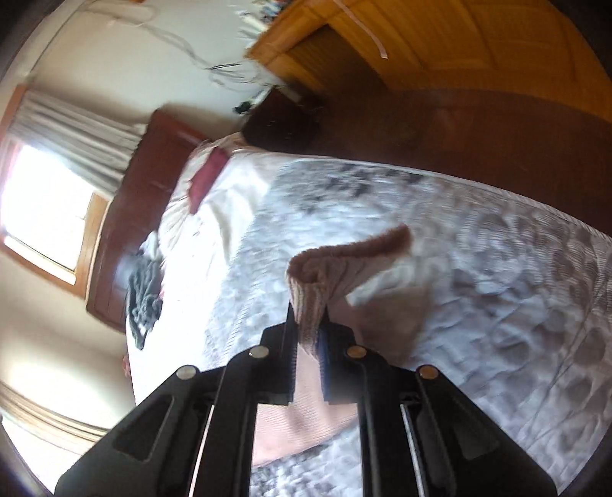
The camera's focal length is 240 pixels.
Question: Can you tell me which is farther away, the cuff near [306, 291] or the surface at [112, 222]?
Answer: The surface at [112, 222]

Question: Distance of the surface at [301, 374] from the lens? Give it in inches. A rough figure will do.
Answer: 9 inches

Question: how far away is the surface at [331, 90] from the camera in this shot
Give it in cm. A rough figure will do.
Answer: 142 centimetres

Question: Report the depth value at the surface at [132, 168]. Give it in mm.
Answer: 1210 millimetres

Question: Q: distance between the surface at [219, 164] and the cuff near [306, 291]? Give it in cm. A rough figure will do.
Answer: 102 centimetres

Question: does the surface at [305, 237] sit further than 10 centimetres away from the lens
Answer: Yes

